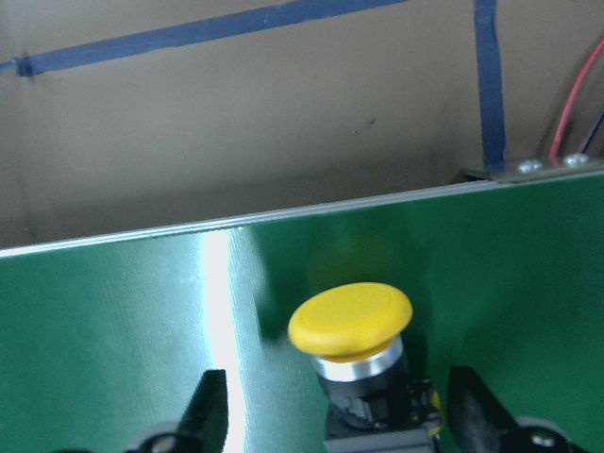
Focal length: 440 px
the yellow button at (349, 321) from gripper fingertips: 38mm.
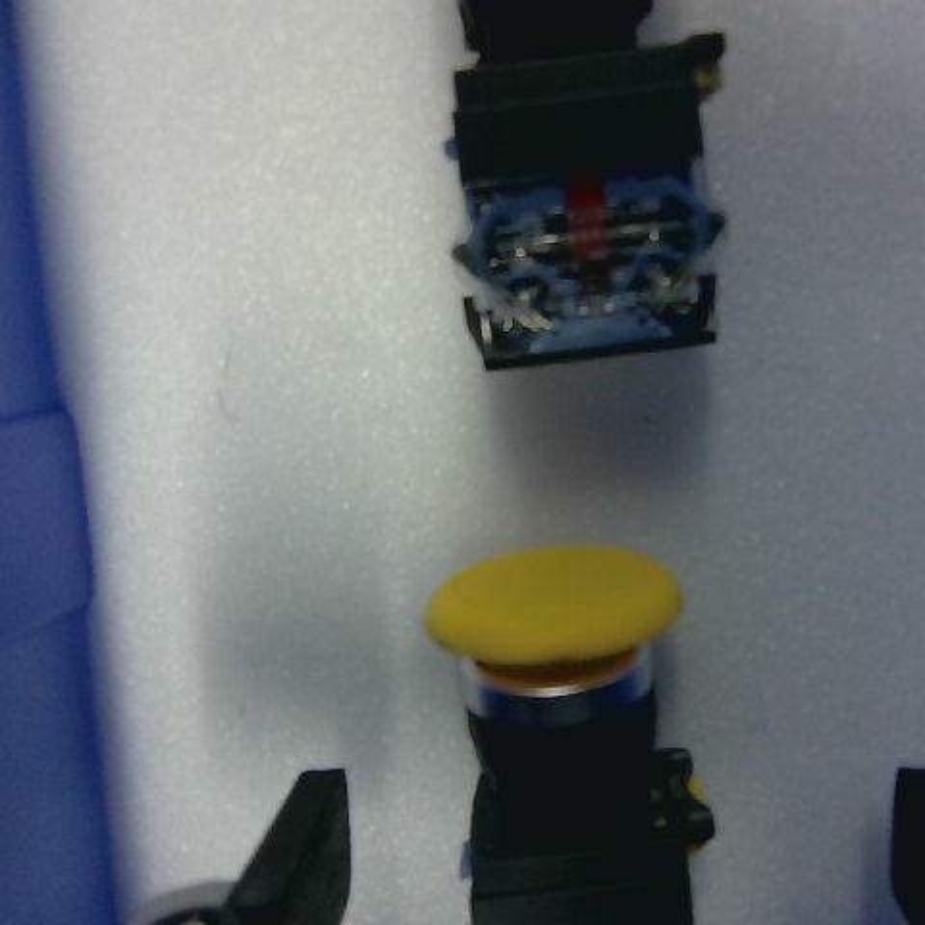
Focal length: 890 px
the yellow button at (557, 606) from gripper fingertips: 46mm.
